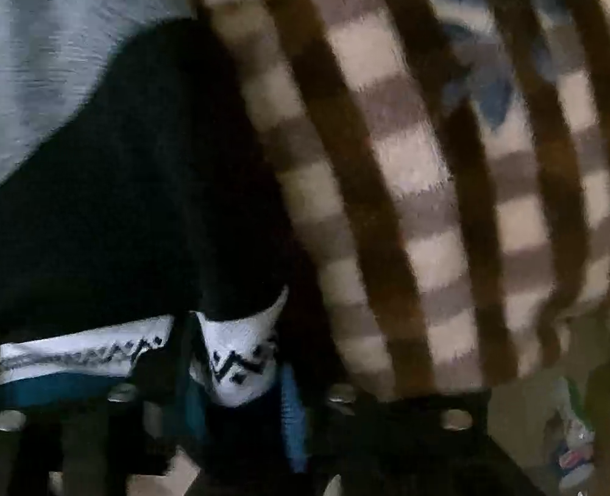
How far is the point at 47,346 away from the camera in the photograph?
0.14m

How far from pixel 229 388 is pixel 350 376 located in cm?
4.4

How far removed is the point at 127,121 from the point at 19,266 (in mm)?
93

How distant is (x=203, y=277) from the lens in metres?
0.10

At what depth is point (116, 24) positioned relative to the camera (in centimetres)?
9.2

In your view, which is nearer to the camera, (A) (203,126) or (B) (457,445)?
(B) (457,445)

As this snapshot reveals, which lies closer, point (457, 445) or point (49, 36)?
point (457, 445)

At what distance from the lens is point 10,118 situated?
0.352ft

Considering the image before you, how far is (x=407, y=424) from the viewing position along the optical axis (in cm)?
7.8

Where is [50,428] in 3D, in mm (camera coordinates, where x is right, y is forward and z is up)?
(-57, 63, -44)

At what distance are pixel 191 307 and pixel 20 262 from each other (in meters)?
0.09

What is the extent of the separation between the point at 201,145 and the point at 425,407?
0.09 meters

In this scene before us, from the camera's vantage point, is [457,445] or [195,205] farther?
[195,205]

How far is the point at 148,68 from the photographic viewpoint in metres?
0.09

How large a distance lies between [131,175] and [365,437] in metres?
0.10

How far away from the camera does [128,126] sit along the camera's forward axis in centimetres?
10.3

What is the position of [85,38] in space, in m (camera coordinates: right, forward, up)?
(-0.072, 0.094, 0.071)

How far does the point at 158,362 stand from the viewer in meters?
0.10

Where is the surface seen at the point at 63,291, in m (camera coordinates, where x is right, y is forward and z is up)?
(-0.101, 0.131, -0.020)

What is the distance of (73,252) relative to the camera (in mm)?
124

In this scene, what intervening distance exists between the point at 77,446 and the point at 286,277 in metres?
0.08
